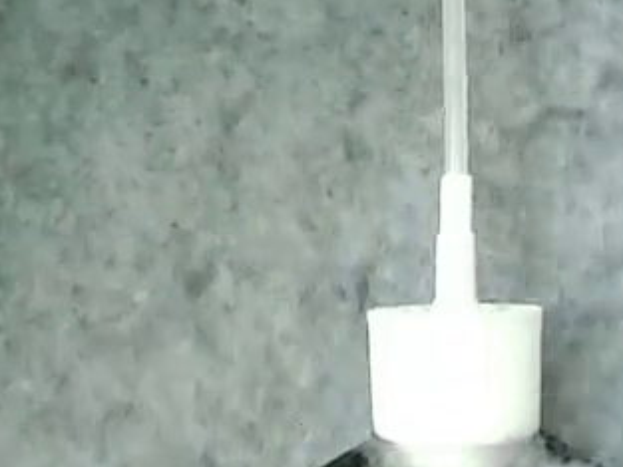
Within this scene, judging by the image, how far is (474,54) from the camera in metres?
0.14

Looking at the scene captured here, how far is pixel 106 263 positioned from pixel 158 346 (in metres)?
0.02

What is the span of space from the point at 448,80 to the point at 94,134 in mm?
62

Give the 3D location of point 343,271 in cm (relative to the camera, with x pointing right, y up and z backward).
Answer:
(0.5, -0.6, -14.5)

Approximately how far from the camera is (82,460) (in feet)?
0.54

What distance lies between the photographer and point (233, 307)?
15.2cm

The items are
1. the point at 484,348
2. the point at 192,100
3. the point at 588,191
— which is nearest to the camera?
the point at 484,348

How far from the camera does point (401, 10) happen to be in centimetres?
14.1

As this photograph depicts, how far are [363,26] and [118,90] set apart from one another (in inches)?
1.72

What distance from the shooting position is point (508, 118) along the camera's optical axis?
13.5 centimetres

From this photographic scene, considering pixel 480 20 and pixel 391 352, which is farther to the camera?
pixel 480 20

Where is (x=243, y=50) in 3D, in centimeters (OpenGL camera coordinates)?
(-1.0, 2.9, -15.1)

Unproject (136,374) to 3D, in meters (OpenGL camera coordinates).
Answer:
(-0.030, -0.025, -0.159)

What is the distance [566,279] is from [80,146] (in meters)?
0.09

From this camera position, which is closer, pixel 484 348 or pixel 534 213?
pixel 484 348

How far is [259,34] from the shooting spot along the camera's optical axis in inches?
5.91

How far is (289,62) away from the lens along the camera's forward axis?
0.15 meters

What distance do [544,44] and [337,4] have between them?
1.30 inches

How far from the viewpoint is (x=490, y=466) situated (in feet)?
0.36

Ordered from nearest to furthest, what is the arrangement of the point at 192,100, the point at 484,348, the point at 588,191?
the point at 484,348 < the point at 588,191 < the point at 192,100

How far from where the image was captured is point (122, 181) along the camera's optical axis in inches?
6.28

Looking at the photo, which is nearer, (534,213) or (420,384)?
(420,384)

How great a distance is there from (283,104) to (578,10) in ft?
0.16
